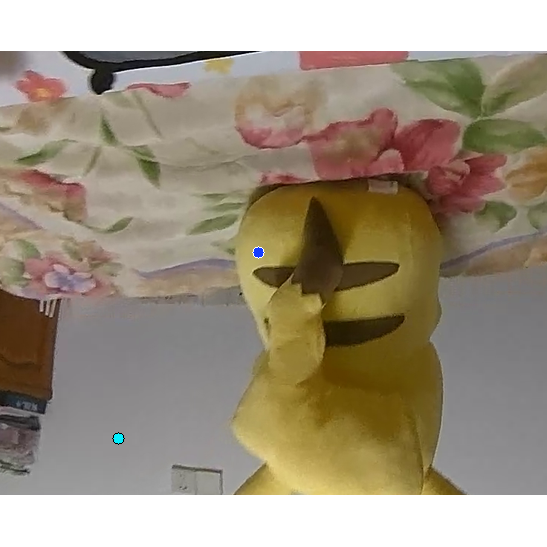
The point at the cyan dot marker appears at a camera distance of 1.72 m.
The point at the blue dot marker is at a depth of 0.59 m.
